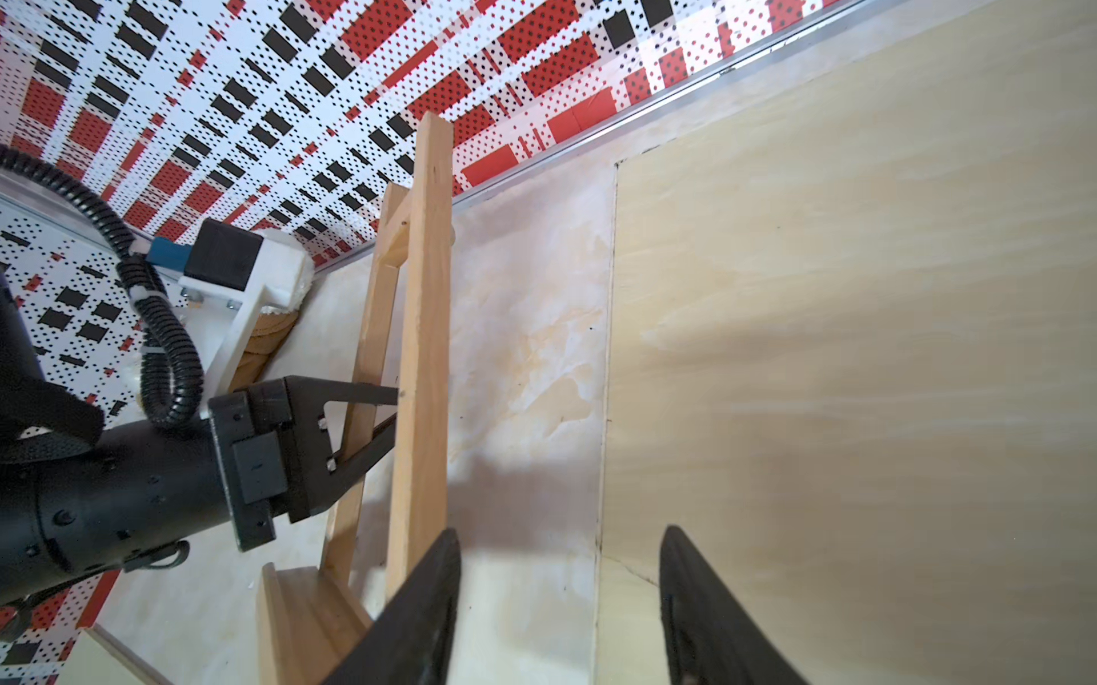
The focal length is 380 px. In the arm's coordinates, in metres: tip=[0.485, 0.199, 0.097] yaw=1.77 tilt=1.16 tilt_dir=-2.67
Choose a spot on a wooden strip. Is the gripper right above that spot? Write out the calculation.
Wooden strip: pixel (424, 234)
Going straight down, the gripper lands at: (664, 584)
Gap right in the picture ≈ -0.052 m
Gap up in the picture ≈ 0.118 m
Picture right, in the arm's axes = (cos(yaw), sin(yaw)) = (cos(1.77), sin(1.77)) = (-0.198, 0.980)
Picture up, in the arm's axes = (-sin(yaw), cos(yaw)) = (-0.980, -0.198)
Move = gap right × picture right + gap up × picture up = -0.052 × (-0.198, 0.980) + 0.118 × (-0.980, -0.198) = (-0.105, -0.074) m
New position = tip + move = (0.485, 0.199) + (-0.105, -0.074) = (0.380, 0.125) m
Length of the move = √((-0.105)² + (-0.074)²) = 0.128 m
Lined up (within 0.02 m)? 0.128 ≥ 0.02, so no
